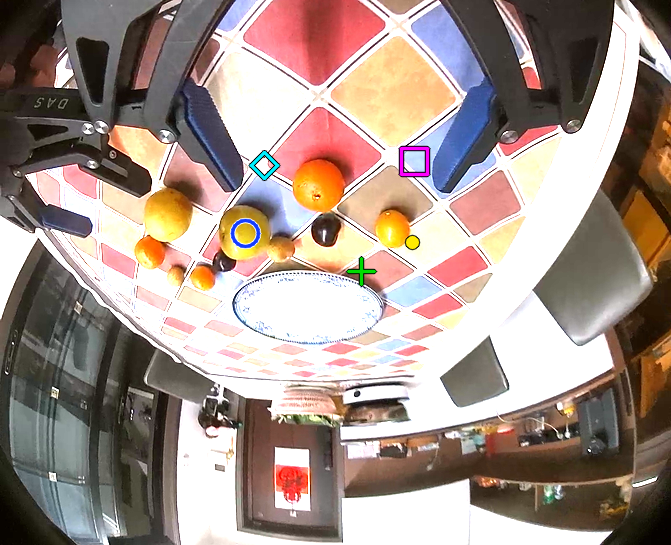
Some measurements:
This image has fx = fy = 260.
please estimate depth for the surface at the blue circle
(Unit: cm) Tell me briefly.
Depth: 19.9 cm.

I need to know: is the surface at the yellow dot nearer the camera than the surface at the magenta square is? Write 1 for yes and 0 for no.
0

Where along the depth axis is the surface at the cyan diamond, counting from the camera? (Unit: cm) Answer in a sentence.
I'd say 19.3 cm.

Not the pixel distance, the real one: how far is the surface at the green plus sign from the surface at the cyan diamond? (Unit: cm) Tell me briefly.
Around 16.8 cm, point to point.

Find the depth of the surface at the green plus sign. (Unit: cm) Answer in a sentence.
Its depth is about 30.6 cm.

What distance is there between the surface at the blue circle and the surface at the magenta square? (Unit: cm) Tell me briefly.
Around 14.9 cm, point to point.

